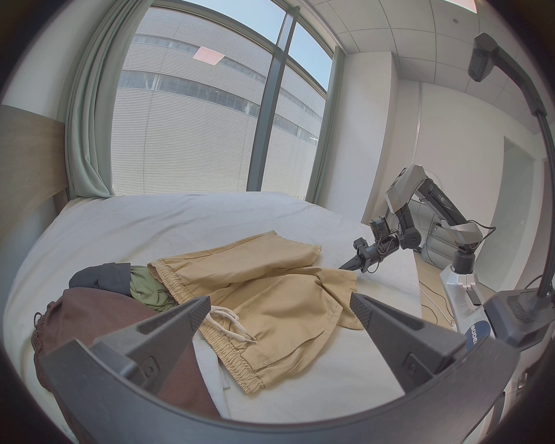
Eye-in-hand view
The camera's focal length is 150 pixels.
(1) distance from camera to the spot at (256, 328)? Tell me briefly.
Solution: From the viewpoint of this photo, the spot at (256, 328) is 9.1 in away.
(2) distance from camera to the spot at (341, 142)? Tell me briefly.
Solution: From the viewpoint of this photo, the spot at (341, 142) is 72.3 in away.
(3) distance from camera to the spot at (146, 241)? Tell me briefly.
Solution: From the viewpoint of this photo, the spot at (146, 241) is 14.7 in away.
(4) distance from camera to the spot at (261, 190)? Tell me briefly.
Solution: From the viewpoint of this photo, the spot at (261, 190) is 66.1 in away.
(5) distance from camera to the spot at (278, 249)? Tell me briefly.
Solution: From the viewpoint of this photo, the spot at (278, 249) is 19.8 in away.
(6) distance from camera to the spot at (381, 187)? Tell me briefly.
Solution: From the viewpoint of this photo, the spot at (381, 187) is 84.2 in away.
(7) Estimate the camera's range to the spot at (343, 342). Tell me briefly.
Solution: The spot at (343, 342) lies at roughly 9.1 in from the camera.
